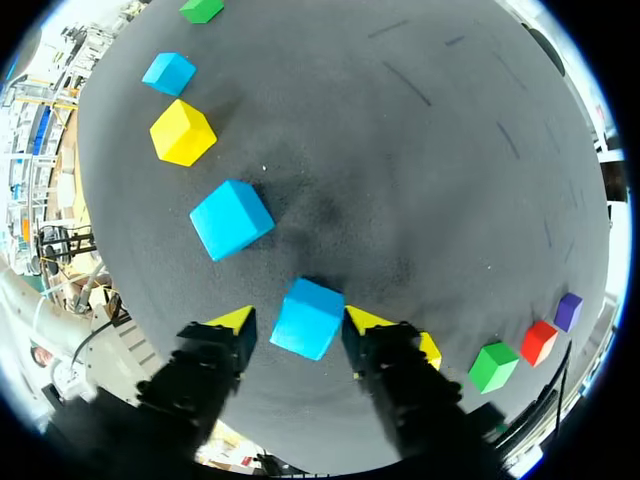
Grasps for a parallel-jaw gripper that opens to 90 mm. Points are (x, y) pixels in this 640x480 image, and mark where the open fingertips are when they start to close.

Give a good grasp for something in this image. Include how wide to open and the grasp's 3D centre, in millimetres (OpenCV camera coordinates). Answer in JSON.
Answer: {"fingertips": [[177, 194], [205, 85]], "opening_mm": 84, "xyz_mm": [-81, -67, 121]}

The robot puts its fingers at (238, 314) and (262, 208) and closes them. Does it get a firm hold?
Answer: No

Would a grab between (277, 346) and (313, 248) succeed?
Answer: Yes

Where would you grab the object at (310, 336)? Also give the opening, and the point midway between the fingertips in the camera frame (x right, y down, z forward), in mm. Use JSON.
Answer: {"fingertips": [[270, 293], [352, 325]], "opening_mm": 52, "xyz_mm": [4, 46, 117]}

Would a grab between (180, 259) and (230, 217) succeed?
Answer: No

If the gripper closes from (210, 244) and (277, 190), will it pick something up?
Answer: Yes

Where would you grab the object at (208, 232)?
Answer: [[219, 274], [286, 170]]

